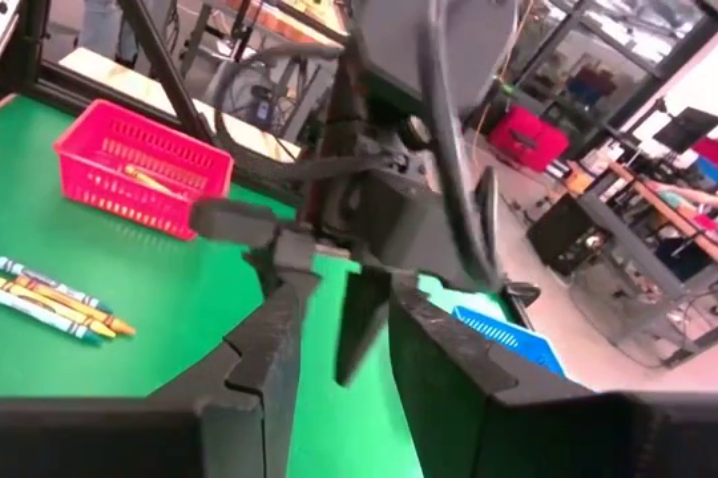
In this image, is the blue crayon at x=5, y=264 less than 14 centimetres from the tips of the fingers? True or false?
false
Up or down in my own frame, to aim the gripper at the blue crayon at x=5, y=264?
down
